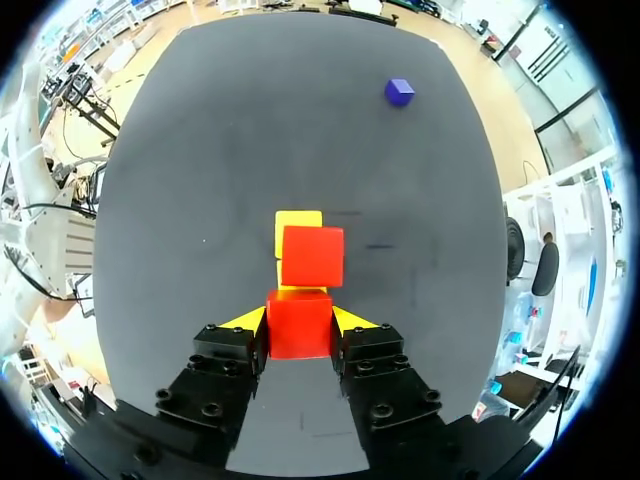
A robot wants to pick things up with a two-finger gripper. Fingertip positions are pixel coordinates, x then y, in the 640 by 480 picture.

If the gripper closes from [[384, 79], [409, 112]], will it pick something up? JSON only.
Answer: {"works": true}

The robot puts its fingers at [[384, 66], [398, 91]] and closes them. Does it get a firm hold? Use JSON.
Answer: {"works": false, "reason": "finger_hits_object"}

